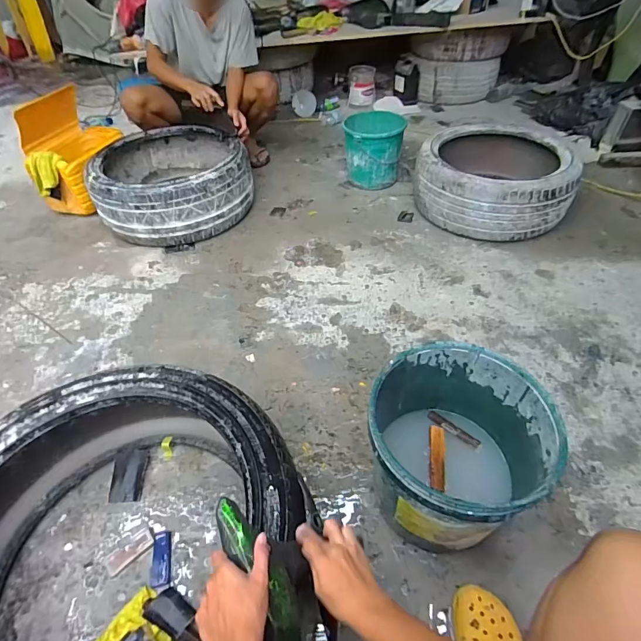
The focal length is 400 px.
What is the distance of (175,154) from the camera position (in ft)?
6.58

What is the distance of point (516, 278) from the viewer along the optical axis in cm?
138.7

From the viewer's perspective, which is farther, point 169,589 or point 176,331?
point 176,331

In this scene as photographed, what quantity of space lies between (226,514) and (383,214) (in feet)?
4.62

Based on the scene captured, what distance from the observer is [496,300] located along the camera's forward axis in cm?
132.2

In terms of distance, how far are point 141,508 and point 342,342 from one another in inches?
26.32

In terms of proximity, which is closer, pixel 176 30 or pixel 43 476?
pixel 43 476

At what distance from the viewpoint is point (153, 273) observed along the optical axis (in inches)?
59.53

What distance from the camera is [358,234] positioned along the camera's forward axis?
162.9 centimetres

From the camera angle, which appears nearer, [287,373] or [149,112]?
[287,373]

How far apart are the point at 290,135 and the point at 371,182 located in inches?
33.58

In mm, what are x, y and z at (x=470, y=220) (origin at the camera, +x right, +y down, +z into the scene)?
(557, -373, 1500)

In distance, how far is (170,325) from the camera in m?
1.30

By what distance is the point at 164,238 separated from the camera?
1581mm

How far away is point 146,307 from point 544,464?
1.22 m

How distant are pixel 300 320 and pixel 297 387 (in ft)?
0.86

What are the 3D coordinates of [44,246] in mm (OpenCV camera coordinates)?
(-1164, -313, 1707)

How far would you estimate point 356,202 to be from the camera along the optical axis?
180.2 cm

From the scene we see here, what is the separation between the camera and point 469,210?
1.48 metres

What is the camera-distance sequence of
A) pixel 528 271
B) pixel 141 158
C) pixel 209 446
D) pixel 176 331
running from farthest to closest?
pixel 141 158
pixel 528 271
pixel 176 331
pixel 209 446

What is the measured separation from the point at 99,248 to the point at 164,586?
1.33m

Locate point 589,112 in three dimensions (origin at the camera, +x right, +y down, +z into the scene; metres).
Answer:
(1.478, -1.140, 2.220)

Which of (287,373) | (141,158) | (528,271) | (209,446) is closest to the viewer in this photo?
(209,446)
